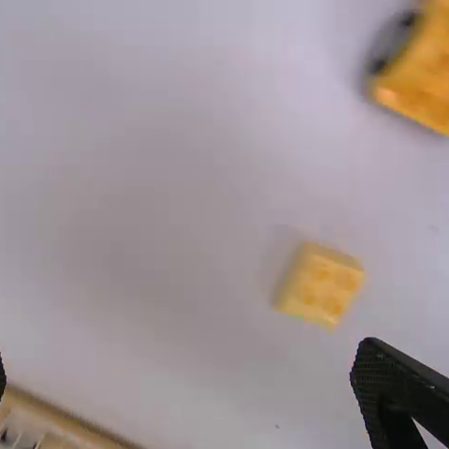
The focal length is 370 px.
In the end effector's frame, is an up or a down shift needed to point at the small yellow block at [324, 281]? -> Down.
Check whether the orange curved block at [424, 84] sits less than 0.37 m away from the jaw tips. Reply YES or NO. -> YES.
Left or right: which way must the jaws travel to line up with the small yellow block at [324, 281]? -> Right.
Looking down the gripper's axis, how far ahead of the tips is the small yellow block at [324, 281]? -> About 9.7 cm.
